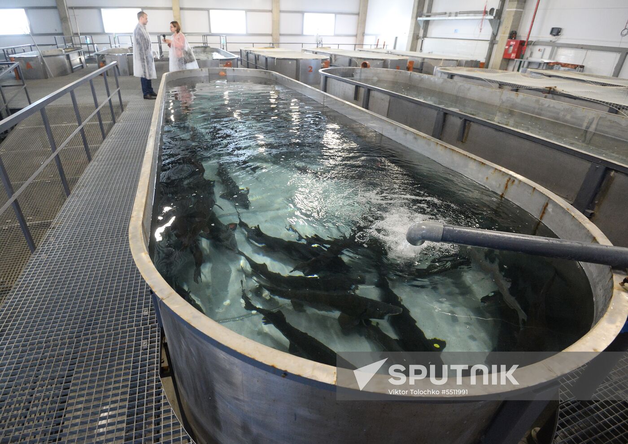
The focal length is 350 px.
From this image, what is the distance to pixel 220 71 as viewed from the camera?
8.45 m

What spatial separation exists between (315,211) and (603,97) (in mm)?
5194

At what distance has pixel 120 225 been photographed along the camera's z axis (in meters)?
2.64

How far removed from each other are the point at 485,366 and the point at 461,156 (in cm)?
214

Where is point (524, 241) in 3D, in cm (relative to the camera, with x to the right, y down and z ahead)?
(73, 7, 120)

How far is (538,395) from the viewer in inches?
41.3

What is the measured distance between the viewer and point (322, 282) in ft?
7.30

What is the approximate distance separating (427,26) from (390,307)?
17183mm

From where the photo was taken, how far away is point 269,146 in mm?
4453

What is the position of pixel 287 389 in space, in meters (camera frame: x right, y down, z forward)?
(-0.08, 0.52, 1.08)

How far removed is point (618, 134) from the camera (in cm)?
452

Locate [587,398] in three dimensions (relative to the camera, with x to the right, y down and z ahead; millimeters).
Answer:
(1343, 866, 1698)

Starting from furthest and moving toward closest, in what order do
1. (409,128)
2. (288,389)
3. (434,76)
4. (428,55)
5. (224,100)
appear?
1. (428,55)
2. (434,76)
3. (224,100)
4. (409,128)
5. (288,389)

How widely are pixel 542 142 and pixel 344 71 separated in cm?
638

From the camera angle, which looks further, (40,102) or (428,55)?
(428,55)

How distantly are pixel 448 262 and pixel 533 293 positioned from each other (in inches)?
21.0

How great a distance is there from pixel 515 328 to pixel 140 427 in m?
1.93

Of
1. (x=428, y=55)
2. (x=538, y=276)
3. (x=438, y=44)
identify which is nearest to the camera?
(x=538, y=276)

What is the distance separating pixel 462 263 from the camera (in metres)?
2.46

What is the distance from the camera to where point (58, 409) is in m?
1.43

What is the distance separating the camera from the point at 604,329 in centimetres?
122

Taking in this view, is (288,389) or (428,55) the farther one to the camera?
(428,55)

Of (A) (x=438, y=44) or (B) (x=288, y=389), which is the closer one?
(B) (x=288, y=389)
